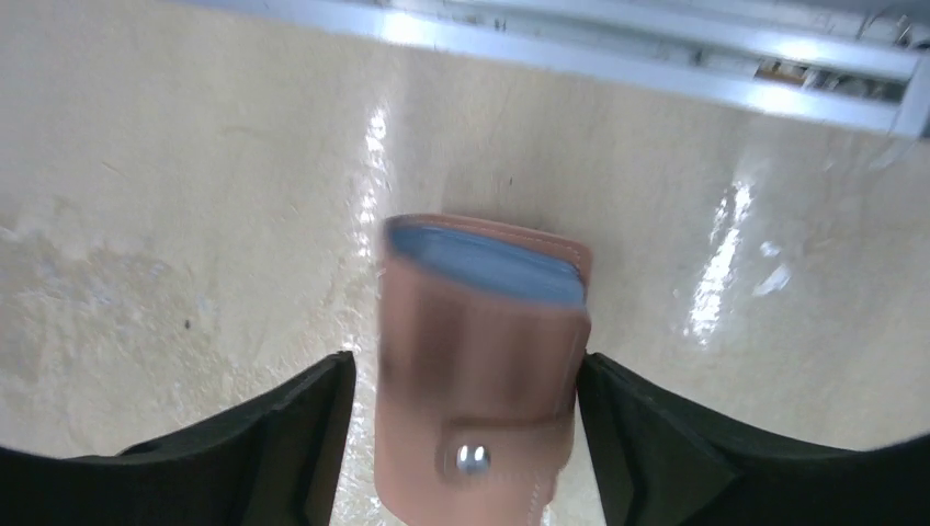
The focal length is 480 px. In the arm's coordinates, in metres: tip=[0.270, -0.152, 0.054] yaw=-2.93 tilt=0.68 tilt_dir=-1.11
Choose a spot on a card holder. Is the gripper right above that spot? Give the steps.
Card holder: at (486, 322)
Spot straight below the gripper: (467, 354)
Error right in the image ≈ 0.008 m
Error up in the image ≈ 0.016 m
Image right, in the arm's axes = (cos(yaw), sin(yaw)) = (cos(-2.93), sin(-2.93)) = (-0.978, -0.210)
Image up, in the arm's axes = (-sin(yaw), cos(yaw)) = (0.210, -0.978)
Move = error right × image right + error up × image up = 0.008 × (-0.978, -0.210) + 0.016 × (0.210, -0.978) = (-0.004, -0.017) m
Target = tip + move = (0.270, -0.152) + (-0.004, -0.017) = (0.266, -0.169) m
Distance to move = √((-0.004)² + (-0.017)²) = 0.017 m
Lined up (within 0.02 m)? 0.017 < 0.02, so yes
